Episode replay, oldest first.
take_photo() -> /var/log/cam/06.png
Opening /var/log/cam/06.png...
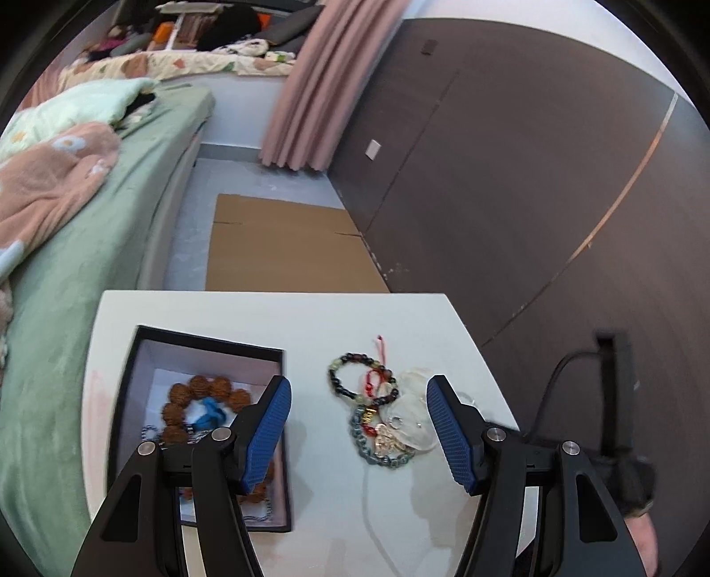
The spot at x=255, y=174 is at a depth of 50.5 in.
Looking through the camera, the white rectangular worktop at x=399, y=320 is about 12.6 in away.
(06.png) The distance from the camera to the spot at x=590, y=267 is 17.0 in.
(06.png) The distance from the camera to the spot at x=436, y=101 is 30.5 in.
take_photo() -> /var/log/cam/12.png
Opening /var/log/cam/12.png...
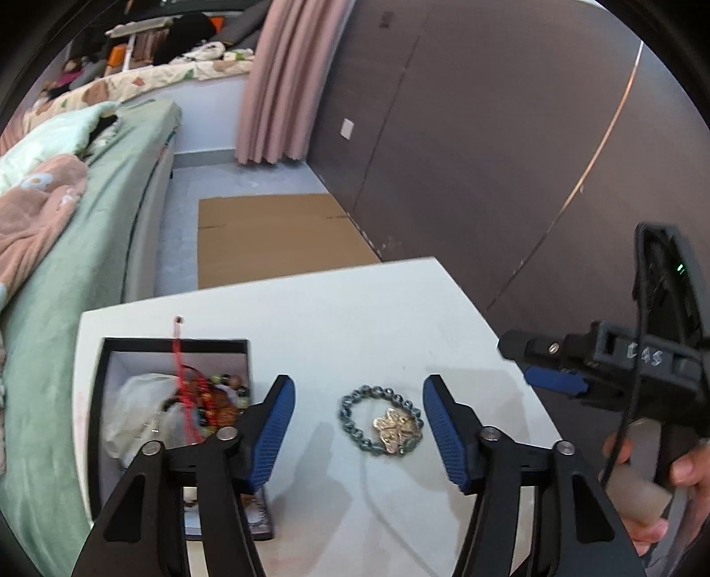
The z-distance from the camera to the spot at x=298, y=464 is 6.4 in.
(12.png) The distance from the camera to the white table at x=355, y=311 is 10.4 in.
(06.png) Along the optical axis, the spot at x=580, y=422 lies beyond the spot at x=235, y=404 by 10.2 in.
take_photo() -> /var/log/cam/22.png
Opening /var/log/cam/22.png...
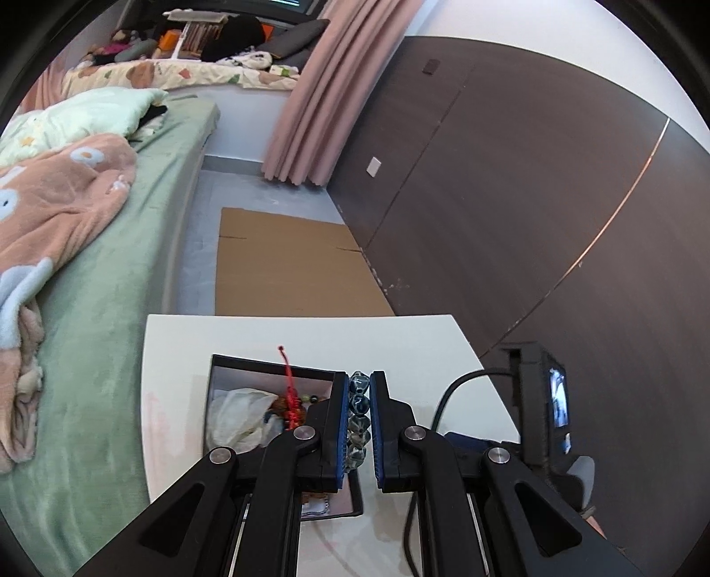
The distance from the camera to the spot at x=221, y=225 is 39.9 in.
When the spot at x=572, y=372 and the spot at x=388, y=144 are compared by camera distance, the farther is the spot at x=388, y=144.
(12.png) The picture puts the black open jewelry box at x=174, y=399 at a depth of 5.2 in.
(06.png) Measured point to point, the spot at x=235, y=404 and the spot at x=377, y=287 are 35.8 in apart.
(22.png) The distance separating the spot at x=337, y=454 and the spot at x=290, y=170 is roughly 62.7 in.
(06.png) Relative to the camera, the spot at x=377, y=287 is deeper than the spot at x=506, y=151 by 18.2 in.
